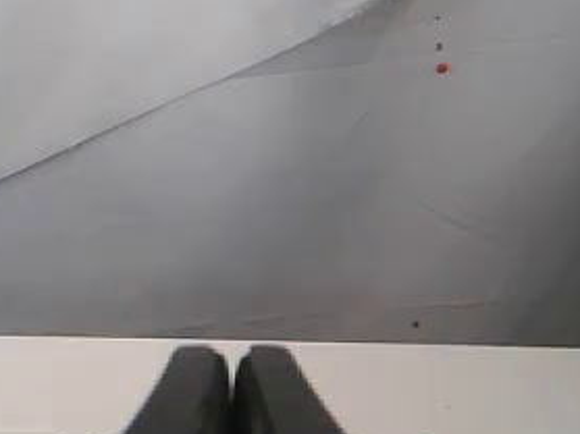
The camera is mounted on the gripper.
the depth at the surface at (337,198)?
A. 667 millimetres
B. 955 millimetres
B. 955 millimetres
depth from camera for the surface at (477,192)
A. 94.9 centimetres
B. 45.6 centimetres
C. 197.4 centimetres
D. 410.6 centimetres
A. 94.9 centimetres
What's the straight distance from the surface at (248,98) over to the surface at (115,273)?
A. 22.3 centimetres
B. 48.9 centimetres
A. 22.3 centimetres
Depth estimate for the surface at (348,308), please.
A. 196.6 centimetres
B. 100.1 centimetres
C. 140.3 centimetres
B. 100.1 centimetres
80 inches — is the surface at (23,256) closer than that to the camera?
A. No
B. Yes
B. Yes
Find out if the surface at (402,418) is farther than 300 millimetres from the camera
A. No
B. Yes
B. Yes
